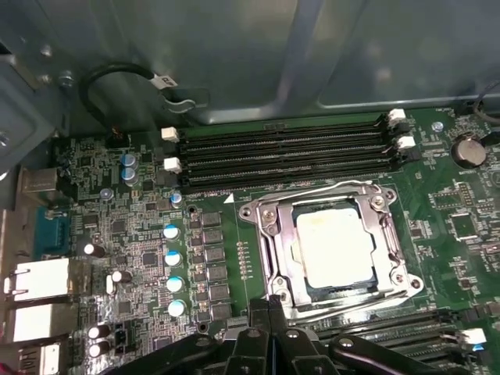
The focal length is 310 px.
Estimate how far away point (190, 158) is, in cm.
19.2
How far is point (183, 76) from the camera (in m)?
0.17
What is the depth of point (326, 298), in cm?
17.3
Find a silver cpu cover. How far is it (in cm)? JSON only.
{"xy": [332, 257], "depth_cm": 17.7}
